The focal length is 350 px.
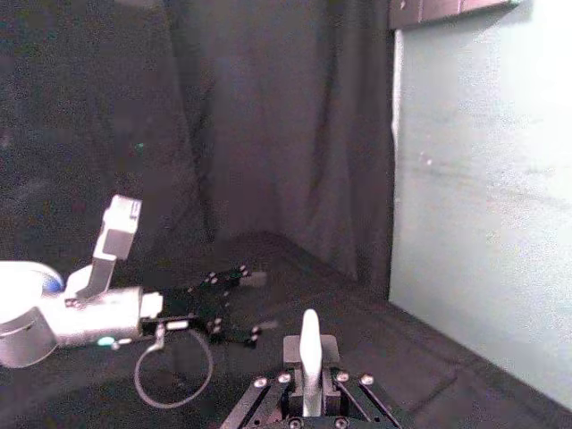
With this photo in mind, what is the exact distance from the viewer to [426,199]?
85.2 cm

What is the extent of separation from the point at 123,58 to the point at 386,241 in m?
0.740

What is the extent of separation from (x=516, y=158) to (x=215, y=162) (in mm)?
626

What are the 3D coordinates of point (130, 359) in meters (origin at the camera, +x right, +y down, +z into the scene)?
(-0.221, 0.207, 0.500)

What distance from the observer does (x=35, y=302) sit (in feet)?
1.149

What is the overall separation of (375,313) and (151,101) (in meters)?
0.595

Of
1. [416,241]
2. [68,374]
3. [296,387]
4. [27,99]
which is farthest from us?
[416,241]

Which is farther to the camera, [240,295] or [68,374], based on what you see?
[240,295]

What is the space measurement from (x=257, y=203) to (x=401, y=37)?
20.40 inches

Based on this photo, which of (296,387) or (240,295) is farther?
(240,295)

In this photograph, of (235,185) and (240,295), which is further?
(235,185)

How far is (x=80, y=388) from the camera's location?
0.454m

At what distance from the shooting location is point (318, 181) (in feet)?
3.000

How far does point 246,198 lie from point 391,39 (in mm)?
508

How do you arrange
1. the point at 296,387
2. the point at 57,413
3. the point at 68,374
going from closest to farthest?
the point at 296,387
the point at 57,413
the point at 68,374

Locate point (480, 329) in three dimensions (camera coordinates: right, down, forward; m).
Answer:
(0.447, 0.262, 0.800)

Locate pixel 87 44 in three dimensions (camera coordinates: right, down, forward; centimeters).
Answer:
(-36.7, -31.7, 64.6)

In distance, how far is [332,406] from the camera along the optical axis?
0.128 meters

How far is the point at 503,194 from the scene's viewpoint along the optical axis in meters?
0.693

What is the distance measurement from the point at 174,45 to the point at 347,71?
388 mm

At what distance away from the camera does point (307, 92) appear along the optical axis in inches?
32.78

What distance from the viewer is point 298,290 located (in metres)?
0.650

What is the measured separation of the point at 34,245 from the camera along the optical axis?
0.720 meters
